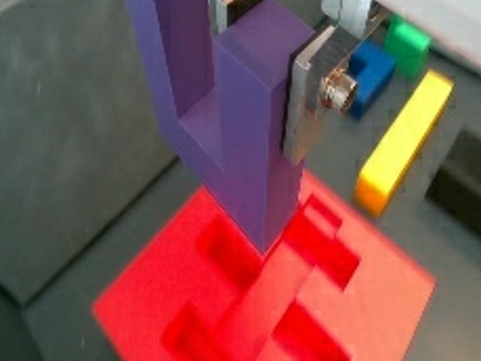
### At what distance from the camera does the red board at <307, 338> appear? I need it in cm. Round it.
33 cm.

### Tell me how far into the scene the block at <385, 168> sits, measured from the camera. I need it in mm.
It's about 398 mm away.

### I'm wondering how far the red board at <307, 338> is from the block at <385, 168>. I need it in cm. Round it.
My estimate is 18 cm.

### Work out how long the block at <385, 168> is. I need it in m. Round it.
My estimate is 0.20 m.

